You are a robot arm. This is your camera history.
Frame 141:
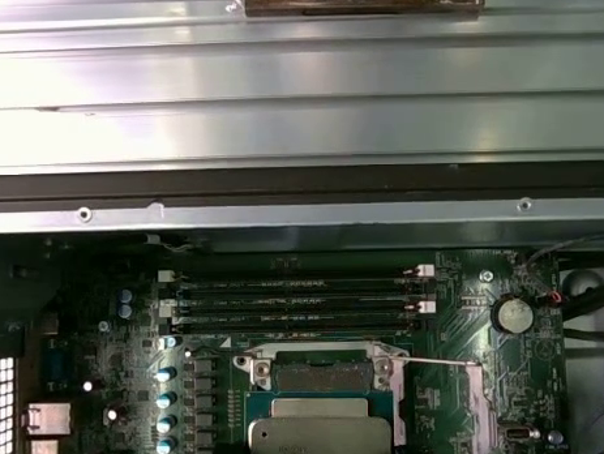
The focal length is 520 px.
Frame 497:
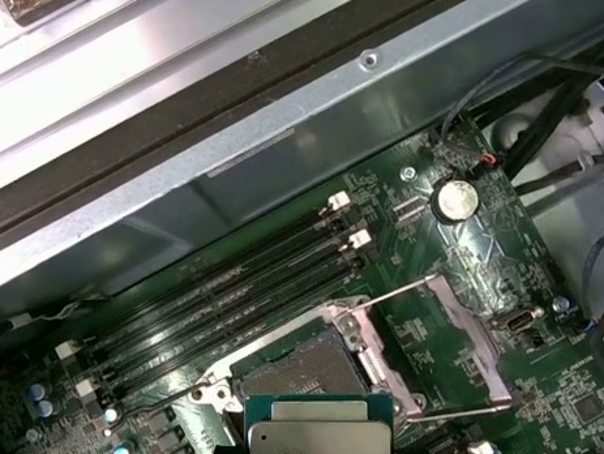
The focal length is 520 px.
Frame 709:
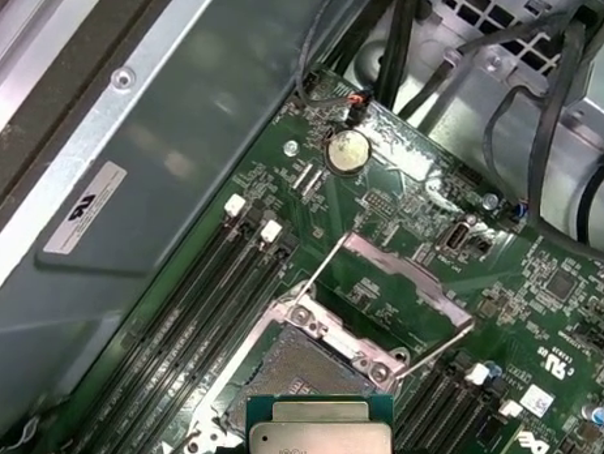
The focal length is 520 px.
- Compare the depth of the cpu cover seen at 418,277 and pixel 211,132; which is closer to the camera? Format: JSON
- {"estimate": "pixel 211,132"}
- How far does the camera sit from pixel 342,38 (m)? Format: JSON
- {"estimate_m": 0.28}
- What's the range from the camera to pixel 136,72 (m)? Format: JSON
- {"estimate_m": 0.11}
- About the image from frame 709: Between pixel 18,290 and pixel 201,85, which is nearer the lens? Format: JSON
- {"estimate": "pixel 18,290"}
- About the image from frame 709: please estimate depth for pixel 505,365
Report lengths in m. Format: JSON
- {"estimate_m": 0.25}
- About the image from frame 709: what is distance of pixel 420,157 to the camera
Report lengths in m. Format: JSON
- {"estimate_m": 0.26}
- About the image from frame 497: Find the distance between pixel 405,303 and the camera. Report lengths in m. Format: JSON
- {"estimate_m": 0.26}
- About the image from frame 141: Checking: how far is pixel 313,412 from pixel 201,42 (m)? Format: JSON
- {"estimate_m": 0.28}
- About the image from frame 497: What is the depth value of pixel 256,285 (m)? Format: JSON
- {"estimate_m": 0.26}
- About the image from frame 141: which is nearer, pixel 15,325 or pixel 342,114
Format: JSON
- {"estimate": "pixel 15,325"}
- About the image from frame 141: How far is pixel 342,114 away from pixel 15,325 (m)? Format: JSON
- {"estimate_m": 0.23}
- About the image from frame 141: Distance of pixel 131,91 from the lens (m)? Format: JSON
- {"estimate_m": 0.35}
